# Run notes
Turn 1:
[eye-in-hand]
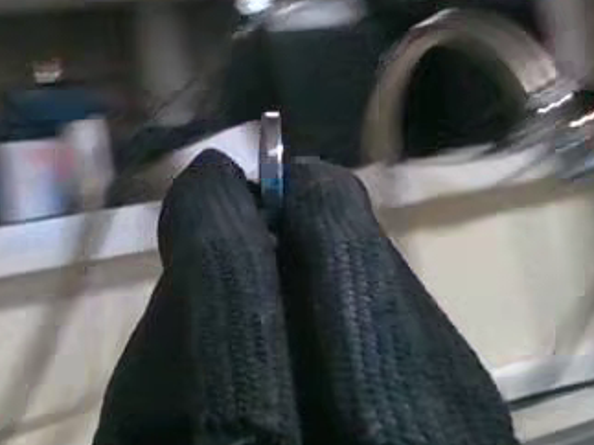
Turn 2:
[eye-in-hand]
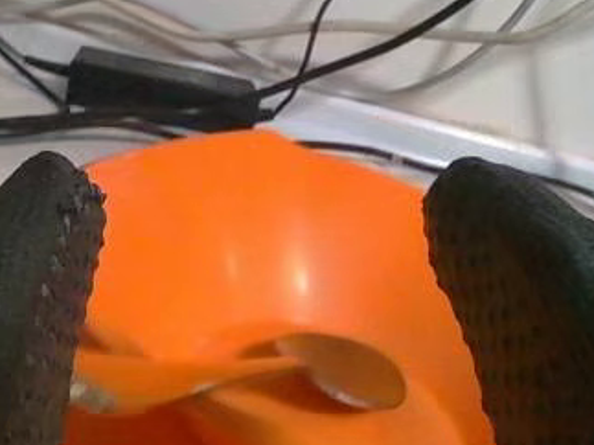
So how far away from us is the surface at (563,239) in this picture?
The z-distance from the camera to the surface at (563,239) is 7.9 cm.
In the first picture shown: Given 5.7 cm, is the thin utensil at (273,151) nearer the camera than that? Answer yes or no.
no
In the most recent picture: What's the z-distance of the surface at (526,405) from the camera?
Along the camera's viewing axis, the surface at (526,405) is 8.1 cm out.
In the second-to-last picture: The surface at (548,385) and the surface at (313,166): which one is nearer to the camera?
Of the surface at (313,166) and the surface at (548,385), the one nearer the lens is the surface at (313,166).
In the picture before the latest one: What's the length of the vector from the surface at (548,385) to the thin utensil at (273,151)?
The segment joining the surface at (548,385) and the thin utensil at (273,151) has a length of 68.8 cm.
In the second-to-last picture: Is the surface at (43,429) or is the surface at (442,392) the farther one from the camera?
Between the surface at (43,429) and the surface at (442,392), the object deeper in the scene is the surface at (43,429).
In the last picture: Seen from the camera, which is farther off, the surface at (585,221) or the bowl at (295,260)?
Seen from the camera, of the surface at (585,221) and the bowl at (295,260) the further one is the bowl at (295,260).
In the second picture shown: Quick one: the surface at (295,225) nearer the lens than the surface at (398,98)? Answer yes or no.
yes
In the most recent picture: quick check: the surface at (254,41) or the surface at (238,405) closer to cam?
The surface at (254,41) and the surface at (238,405) differ in depth, and the closer of them is the surface at (238,405).
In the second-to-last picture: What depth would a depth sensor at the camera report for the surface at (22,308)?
The scene depth at the surface at (22,308) is 54.2 cm.
